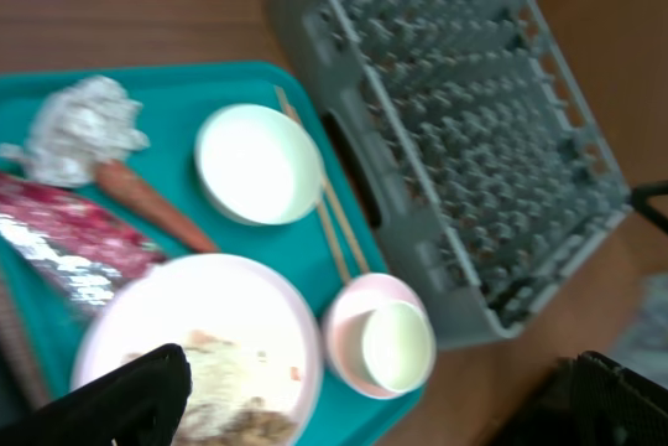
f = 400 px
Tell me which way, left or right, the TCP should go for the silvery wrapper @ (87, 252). left
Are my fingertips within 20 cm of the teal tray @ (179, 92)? no
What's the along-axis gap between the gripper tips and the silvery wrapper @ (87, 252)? 0.182 m
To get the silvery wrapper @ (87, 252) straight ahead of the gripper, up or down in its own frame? down
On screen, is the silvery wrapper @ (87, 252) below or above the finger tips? above
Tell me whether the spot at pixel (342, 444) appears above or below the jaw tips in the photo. below
